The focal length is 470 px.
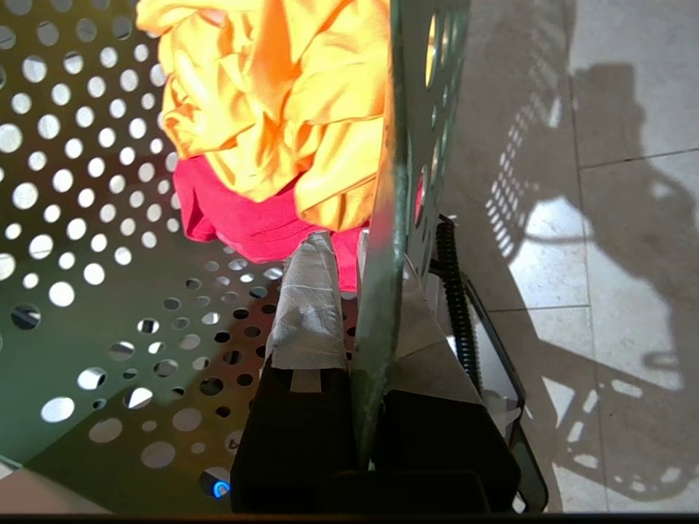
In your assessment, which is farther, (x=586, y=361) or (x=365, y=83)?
(x=586, y=361)

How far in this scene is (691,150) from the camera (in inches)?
24.50

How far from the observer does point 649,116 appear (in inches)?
24.76

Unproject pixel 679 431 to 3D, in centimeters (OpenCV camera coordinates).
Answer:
(47.0, 24.4, 70.3)

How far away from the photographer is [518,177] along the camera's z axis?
69.7 centimetres

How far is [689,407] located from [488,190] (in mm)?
414

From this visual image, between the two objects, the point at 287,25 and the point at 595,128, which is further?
the point at 595,128

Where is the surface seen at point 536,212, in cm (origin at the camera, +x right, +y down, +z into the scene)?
(26.7, -7.2, 69.8)

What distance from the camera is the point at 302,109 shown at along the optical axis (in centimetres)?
24.7

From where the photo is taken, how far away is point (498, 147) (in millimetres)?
695

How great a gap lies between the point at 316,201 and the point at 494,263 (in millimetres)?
516

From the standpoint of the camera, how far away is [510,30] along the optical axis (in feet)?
2.141

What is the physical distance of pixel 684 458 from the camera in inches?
27.89

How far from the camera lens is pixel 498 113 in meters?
0.684

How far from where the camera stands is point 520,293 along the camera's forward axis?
73.3cm

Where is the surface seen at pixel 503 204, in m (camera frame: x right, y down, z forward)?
(0.224, -0.085, 0.710)

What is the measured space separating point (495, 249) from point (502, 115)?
195 millimetres

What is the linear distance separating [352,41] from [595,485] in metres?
0.799

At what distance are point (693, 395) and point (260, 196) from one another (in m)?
0.705

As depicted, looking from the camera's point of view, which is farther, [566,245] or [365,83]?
[566,245]

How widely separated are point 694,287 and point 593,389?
0.651 ft
